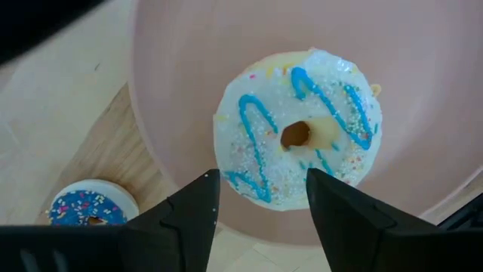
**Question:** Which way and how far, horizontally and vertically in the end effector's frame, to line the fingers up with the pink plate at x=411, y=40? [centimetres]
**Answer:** right by 7.9cm / up by 6.1cm

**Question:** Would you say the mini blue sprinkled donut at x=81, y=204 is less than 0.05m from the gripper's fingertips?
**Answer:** no

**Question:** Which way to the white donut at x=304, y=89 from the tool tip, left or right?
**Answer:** right

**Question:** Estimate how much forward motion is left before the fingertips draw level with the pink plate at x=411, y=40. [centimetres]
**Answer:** 4.2cm

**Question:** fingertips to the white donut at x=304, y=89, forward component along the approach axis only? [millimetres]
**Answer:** 6mm

